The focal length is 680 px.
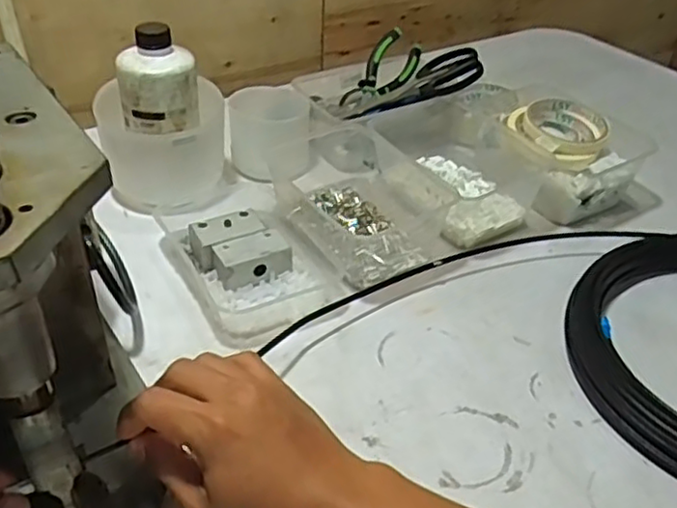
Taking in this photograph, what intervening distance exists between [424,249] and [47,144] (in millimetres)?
380

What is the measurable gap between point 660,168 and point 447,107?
0.826 feet

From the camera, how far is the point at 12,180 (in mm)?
307

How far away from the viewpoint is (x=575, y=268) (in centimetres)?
62.8

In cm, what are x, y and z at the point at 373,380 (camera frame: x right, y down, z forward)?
(2.6, 9.5, 51.7)

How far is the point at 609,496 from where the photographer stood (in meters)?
0.436

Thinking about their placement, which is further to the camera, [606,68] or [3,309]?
[606,68]

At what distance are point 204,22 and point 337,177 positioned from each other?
14.54 inches

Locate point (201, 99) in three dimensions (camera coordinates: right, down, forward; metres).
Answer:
(-0.134, -0.151, 0.669)

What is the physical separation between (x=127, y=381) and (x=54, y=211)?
0.750ft

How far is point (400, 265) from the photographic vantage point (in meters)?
0.621

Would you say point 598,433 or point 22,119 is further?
point 598,433

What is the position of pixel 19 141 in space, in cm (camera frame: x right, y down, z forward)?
(-15.8, -5.6, 33.9)

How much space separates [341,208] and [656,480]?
36.6 centimetres

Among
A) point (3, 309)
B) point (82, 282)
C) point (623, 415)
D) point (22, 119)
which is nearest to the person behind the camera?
point (3, 309)

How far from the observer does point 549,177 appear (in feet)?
2.172

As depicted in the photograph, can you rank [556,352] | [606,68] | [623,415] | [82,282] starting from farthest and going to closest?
[606,68] > [556,352] > [623,415] > [82,282]

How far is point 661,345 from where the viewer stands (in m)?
0.545

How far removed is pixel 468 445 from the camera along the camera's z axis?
1.540 ft

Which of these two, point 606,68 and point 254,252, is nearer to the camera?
point 254,252

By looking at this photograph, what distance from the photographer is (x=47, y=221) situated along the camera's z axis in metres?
0.286

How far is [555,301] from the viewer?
585mm

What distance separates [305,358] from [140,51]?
1.039 feet
